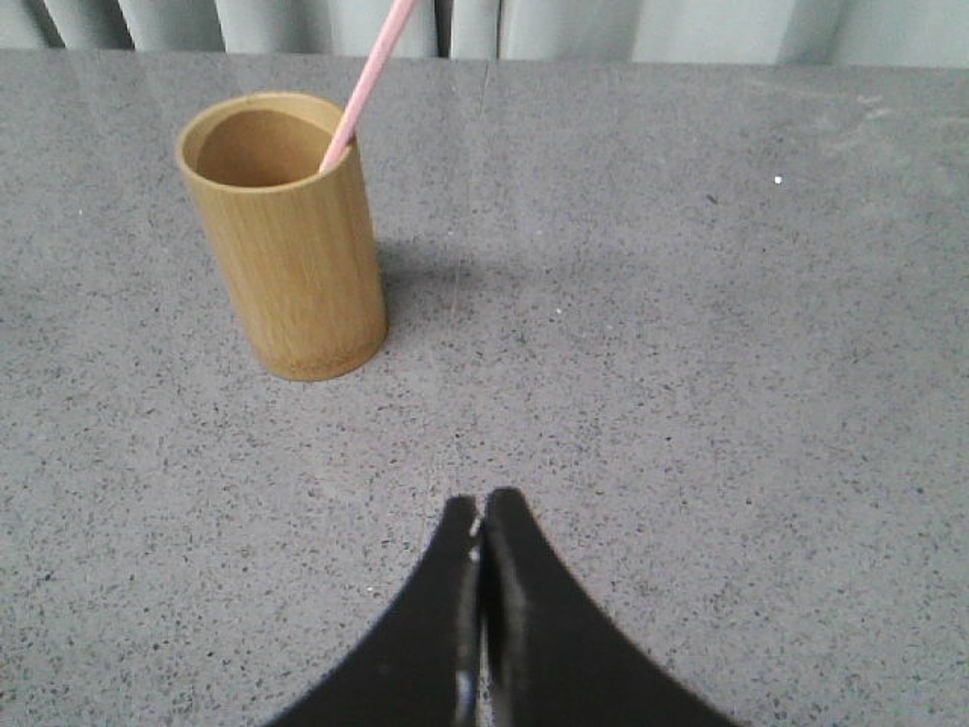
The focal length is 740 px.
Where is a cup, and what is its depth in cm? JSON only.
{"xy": [288, 226], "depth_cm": 32.4}
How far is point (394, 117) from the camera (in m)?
0.587
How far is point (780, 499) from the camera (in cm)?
35.9
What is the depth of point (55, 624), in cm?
32.2
